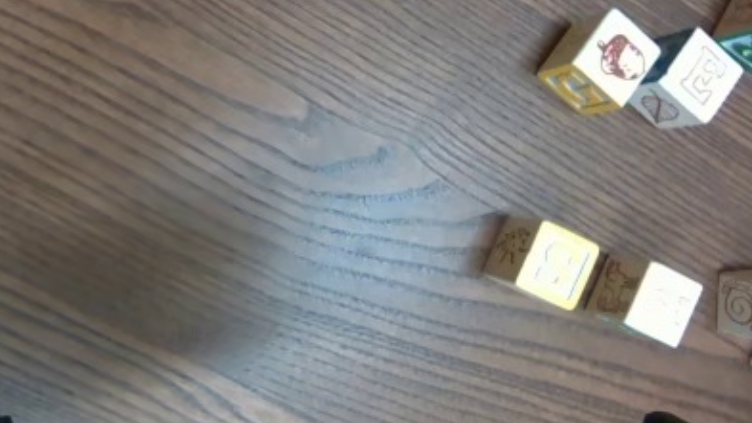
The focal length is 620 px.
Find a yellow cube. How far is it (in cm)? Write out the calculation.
Location: (544, 257)
Opposite edges: (496, 240), (588, 278)
Size in pixels = √((588 − 496)² + (278 − 240)²) = 100 px
Physical size ≈ 4.1 cm
Depth = focal length × physical size / size in pixels = 620 × 4.1 / 100 = 25.4 cm
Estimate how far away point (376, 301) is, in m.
0.282
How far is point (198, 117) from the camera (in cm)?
26.2
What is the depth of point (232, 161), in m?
0.266
